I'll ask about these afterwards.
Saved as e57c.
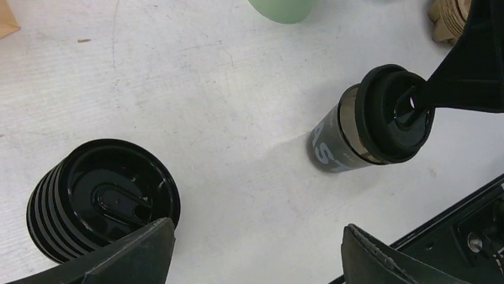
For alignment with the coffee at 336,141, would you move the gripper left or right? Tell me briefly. The answer is right.
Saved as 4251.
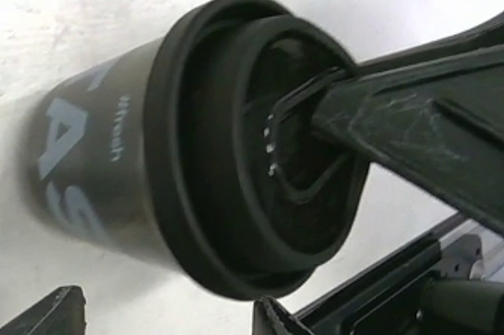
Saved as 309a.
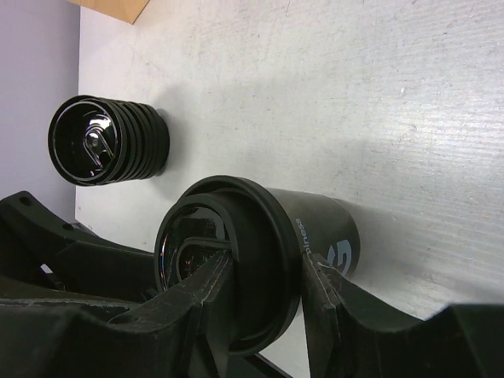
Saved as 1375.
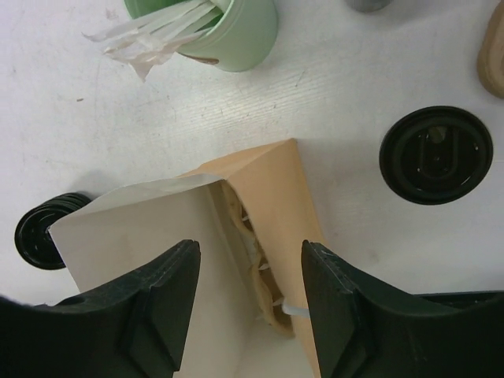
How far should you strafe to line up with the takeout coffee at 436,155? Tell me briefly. Approximately 16.3 centimetres to the right.
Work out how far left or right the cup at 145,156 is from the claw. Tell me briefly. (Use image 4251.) 0.5 centimetres to the left, roughly.
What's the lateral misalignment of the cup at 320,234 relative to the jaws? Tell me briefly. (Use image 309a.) About 2.7 centimetres to the right, I think.
